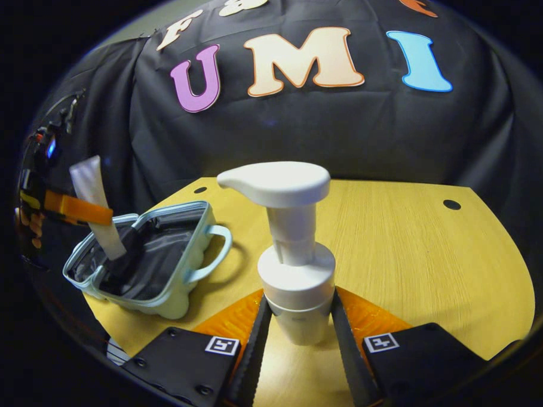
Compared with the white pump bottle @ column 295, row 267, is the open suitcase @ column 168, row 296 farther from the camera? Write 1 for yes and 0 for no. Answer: 1
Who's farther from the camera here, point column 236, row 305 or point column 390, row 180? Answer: point column 390, row 180
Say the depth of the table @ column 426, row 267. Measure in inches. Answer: 8.7
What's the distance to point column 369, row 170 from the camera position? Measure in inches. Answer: 22.4
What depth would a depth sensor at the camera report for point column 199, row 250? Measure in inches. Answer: 14.0
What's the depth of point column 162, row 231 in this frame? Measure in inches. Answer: 18.0
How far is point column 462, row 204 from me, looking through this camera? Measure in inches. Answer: 13.0
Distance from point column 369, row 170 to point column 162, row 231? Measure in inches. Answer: 26.3
